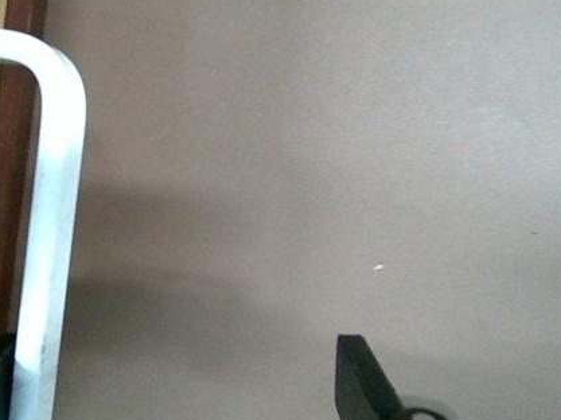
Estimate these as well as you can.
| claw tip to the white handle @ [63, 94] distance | 9 centimeters |
